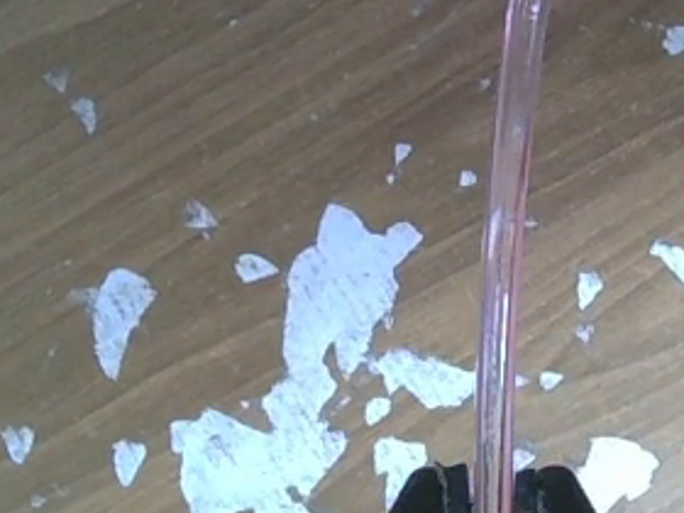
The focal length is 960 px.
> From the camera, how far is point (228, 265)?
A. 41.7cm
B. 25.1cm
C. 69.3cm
B
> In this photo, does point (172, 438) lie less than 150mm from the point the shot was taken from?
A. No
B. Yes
A
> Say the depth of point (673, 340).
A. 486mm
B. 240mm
B
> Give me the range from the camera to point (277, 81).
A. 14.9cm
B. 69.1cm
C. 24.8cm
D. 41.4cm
C
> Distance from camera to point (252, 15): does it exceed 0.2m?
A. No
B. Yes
B
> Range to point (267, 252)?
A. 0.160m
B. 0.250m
B
